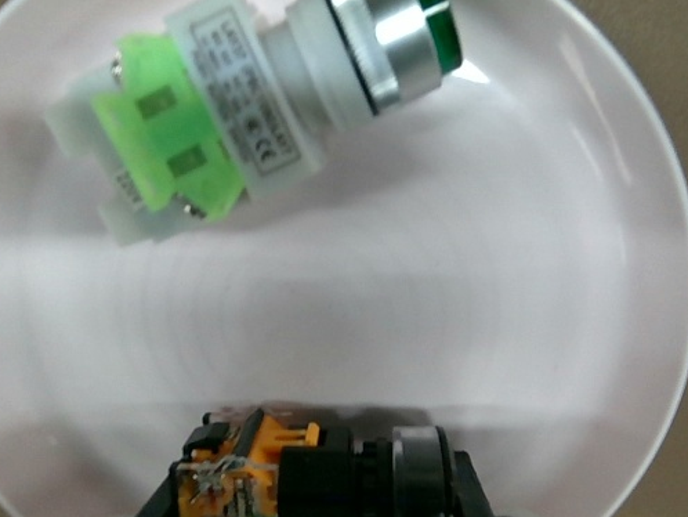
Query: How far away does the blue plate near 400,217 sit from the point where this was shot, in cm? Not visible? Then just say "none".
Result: none
Query: Find the distance between the green pushbutton switch near 265,97 and the camera. [cm]
Not visible? Then just say "none".
Result: Approximately 10.0cm
